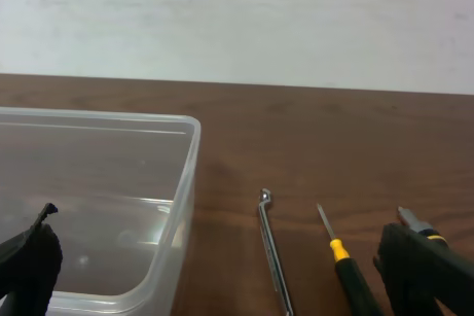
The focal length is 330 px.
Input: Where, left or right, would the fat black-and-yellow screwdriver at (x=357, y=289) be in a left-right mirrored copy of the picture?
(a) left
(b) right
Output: (a) left
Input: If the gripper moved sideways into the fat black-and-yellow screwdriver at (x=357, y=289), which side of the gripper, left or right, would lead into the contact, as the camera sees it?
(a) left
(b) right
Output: (b) right
